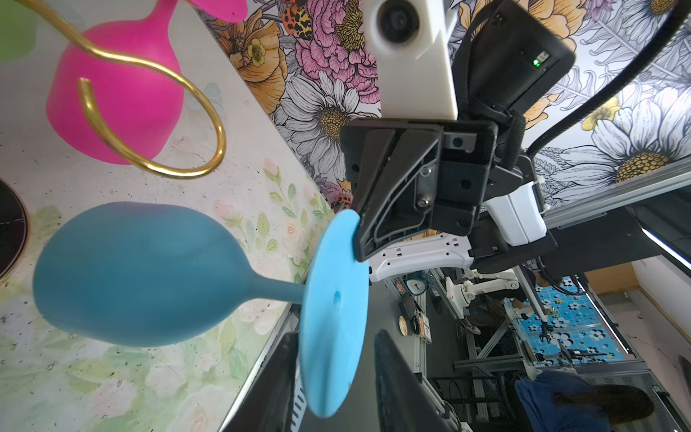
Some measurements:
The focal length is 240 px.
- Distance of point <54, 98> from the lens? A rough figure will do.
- 19 cm
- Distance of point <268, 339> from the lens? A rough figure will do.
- 43 cm
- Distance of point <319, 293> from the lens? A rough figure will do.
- 9 cm
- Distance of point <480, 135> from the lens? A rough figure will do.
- 15 cm
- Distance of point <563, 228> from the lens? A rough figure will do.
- 69 cm
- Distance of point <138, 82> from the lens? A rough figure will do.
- 18 cm
